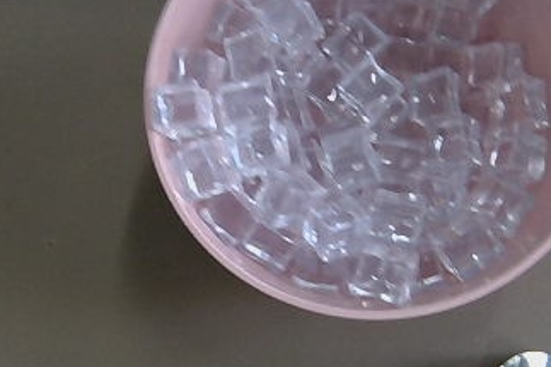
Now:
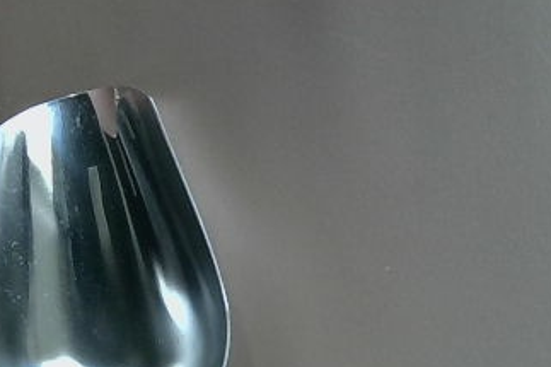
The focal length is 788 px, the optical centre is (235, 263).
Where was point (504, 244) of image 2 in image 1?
out of view
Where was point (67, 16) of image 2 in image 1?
out of view
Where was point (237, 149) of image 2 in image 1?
out of view
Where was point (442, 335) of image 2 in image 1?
out of view
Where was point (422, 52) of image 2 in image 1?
out of view
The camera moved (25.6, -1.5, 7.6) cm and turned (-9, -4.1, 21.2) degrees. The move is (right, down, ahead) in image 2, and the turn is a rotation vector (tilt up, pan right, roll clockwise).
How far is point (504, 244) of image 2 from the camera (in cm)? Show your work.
In image 1: out of view, so can't triangulate
Depth by eye ≈ 30.8 cm
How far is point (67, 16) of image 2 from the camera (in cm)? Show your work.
In image 1: out of view, so can't triangulate
Depth by eye ≈ 32.5 cm
